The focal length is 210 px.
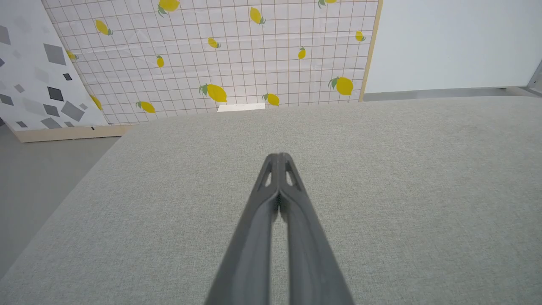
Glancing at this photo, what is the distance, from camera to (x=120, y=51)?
0.811 m

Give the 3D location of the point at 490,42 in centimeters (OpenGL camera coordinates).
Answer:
(118.1, 54.0, -102.9)

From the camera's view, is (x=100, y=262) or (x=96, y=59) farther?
(x=96, y=59)

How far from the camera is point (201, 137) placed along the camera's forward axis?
1.242ft

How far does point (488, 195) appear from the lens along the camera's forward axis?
0.243 metres

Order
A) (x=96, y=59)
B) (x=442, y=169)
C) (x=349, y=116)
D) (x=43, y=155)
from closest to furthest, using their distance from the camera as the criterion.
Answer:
(x=442, y=169), (x=349, y=116), (x=96, y=59), (x=43, y=155)

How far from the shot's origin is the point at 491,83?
117.0 cm

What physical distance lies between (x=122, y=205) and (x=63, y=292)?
10.5 cm

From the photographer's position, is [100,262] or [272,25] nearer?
[100,262]

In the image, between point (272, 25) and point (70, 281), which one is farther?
point (272, 25)

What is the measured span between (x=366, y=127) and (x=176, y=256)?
0.347 m

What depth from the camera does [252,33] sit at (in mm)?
799

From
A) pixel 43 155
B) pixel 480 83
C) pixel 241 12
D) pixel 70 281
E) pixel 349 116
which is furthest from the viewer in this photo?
pixel 480 83

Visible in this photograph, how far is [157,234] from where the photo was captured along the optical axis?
0.233 meters

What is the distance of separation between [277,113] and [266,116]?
0.090 feet

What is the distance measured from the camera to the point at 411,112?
1.369 ft

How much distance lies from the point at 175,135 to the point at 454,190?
0.448 m

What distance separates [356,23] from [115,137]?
1240mm

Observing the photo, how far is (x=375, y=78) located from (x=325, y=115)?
894 millimetres

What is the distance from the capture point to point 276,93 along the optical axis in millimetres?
951

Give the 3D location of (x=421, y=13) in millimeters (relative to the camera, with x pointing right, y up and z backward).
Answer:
(720, 619, -944)

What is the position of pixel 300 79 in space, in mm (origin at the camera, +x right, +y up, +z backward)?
(139, 289, -916)

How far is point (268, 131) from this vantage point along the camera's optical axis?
381 millimetres
